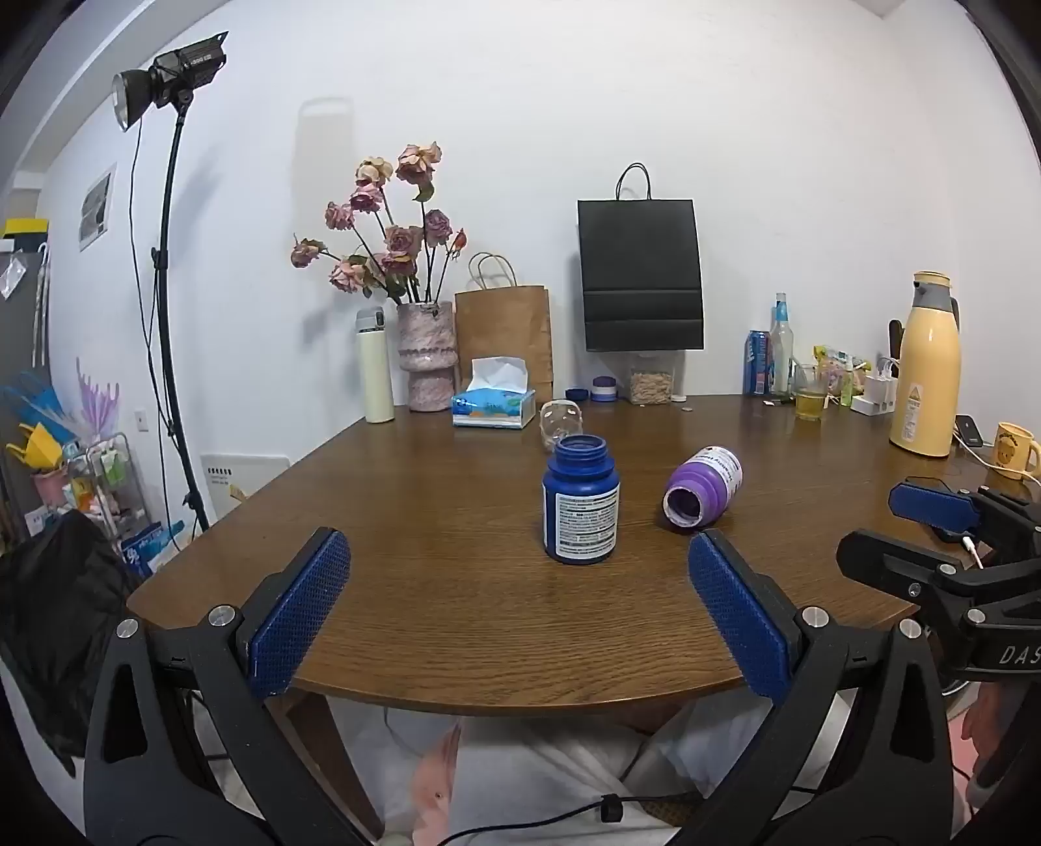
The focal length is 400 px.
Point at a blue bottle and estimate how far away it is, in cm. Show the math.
Pixel: (580, 483)
Edge pixels: (543, 499), (618, 499)
Apparent size = 618 − 543 = 75 px
Physical size ≈ 5.8 cm
Distance = focal length × physical size ÷ apparent size = 400 × 5.8 ÷ 75 = 30.9 cm
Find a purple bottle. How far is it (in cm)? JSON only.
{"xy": [703, 486], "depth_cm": 31.1}
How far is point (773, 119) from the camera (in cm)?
70.3
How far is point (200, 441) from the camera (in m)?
1.050
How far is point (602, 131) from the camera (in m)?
0.773
